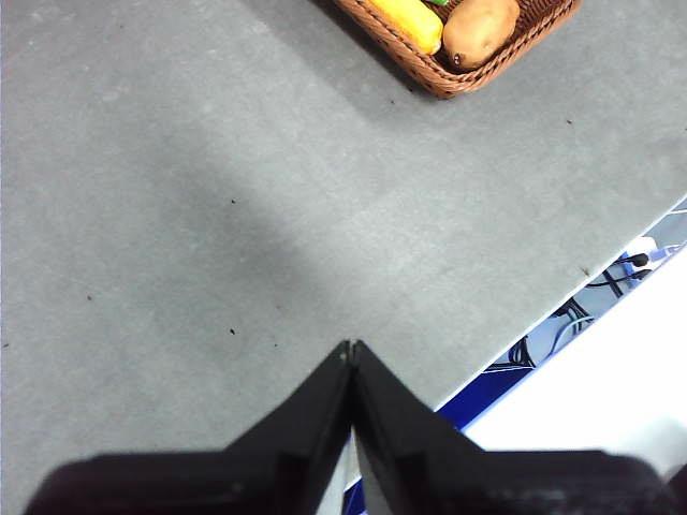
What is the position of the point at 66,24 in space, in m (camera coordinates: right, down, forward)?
(-0.301, -0.248, 0.515)

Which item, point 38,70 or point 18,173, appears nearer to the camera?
point 18,173

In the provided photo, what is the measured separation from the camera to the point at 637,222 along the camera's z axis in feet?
1.518

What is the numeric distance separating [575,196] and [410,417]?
0.441 meters

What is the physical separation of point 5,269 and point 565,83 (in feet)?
1.853

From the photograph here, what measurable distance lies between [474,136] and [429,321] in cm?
19.7

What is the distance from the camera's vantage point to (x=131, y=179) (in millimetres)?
455

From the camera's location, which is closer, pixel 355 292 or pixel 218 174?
pixel 355 292

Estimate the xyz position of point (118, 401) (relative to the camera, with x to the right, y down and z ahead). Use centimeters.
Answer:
(-18.4, 11.4, 38.7)

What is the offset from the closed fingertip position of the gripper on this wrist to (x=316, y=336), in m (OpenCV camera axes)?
(-0.030, 0.039, 0.279)

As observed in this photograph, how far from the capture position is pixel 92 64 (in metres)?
0.498

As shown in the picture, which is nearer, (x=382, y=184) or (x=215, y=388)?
(x=215, y=388)

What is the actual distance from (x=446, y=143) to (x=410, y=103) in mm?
57

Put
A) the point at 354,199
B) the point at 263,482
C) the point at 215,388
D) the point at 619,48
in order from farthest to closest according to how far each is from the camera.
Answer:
the point at 619,48
the point at 354,199
the point at 215,388
the point at 263,482

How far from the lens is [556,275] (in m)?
0.440

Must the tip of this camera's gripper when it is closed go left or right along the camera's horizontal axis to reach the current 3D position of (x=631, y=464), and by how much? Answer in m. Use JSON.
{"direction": "right", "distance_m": 0.032}

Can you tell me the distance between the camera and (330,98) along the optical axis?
49.6cm

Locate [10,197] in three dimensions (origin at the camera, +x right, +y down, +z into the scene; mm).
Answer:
(-309, -55, 443)

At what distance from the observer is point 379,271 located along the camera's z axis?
0.434 meters

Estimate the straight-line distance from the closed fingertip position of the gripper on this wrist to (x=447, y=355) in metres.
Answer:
0.295

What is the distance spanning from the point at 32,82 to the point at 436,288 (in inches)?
17.57

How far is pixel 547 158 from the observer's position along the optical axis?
1.585ft

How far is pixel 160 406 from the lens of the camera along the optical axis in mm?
387

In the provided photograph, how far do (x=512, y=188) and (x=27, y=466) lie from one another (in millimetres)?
469

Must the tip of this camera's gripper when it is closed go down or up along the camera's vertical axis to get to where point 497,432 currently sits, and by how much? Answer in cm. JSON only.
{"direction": "down", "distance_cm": 11.4}

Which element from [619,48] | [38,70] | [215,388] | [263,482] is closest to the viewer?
[263,482]

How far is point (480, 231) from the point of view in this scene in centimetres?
45.2
